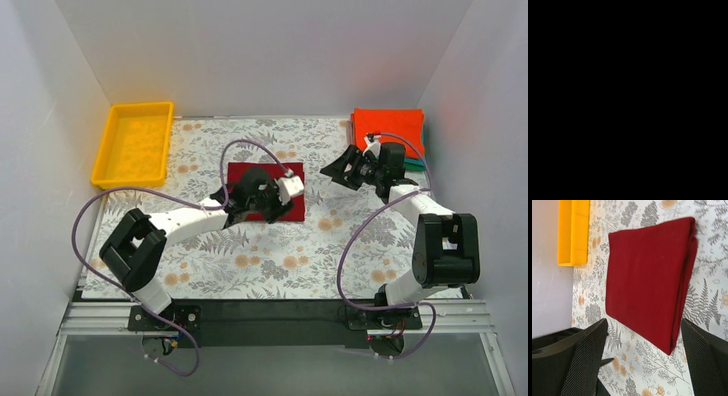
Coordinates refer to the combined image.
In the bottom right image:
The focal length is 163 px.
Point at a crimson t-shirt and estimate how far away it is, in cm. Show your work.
Location: (645, 270)
Endpoints: (648, 340), (654, 225)
Span in the image = sqrt((654 - 648)**2 + (340 - 225)**2) = 115 px
Real span ~ 22.0 cm
Depth = focal length * real span / span in the image = 163 * 22.0 / 115 = 31.2 cm
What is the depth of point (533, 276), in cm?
71.9
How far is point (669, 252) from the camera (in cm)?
26.6
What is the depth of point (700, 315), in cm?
25.1
